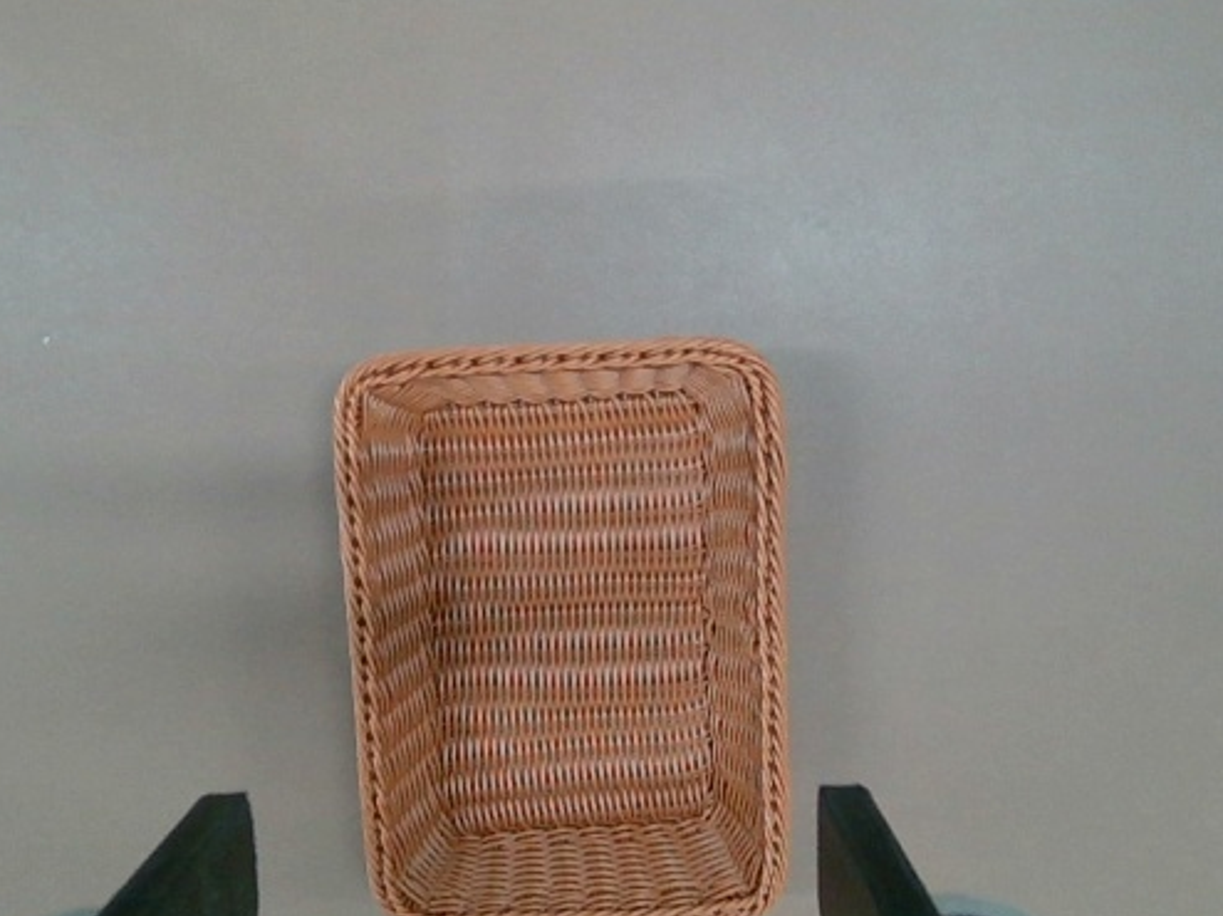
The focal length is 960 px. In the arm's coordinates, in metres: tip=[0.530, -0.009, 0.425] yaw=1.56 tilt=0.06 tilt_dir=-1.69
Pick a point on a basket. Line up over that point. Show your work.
Basket: at (563, 508)
Spot straight below the gripper: (615, 480)
Error right in the picture ≈ -0.032 m
Error up in the picture ≈ -0.017 m
Picture right, in the arm's axes = (cos(yaw), sin(yaw)) = (cos(1.56), sin(1.56)) = (0.011, 1.000)
Picture up, in the arm's axes = (-sin(yaw), cos(yaw)) = (-1.000, 0.011)
Move = error right × picture right + error up × picture up = -0.032 × (0.011, 1.000) + (-0.017) × (-1.000, 0.011) = (0.017, -0.032) m
New position = tip + move = (0.530, -0.009) + (0.017, -0.032) = (0.547, -0.041) m
Distance to move = √(0.017² + (-0.032)²) = 0.036 m
Lined up to begin with (within 0.02 m)? 0.036 ≥ 0.02, so no
